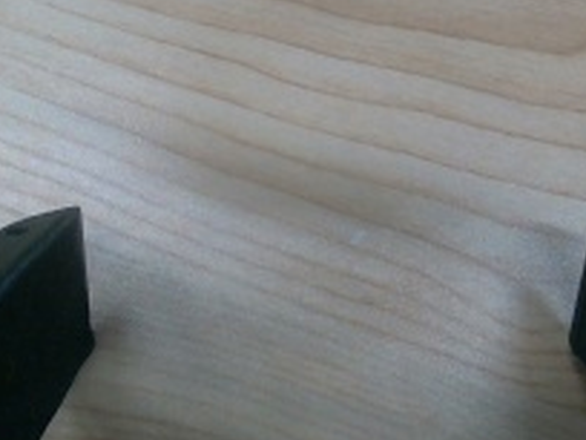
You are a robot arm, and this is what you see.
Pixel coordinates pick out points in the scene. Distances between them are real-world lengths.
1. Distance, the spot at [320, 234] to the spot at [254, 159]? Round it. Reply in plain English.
The estimated distance from the spot at [254, 159] to the spot at [320, 234] is 2 cm.
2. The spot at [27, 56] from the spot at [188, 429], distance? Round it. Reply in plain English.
distance from the spot at [27, 56] to the spot at [188, 429] is roughly 9 cm
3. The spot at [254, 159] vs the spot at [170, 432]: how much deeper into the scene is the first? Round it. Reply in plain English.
The offset in depth of the spot at [254, 159] relative to the spot at [170, 432] is 2 cm.
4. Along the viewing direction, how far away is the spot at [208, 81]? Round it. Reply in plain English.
The range from the camera to the spot at [208, 81] is 13 cm.
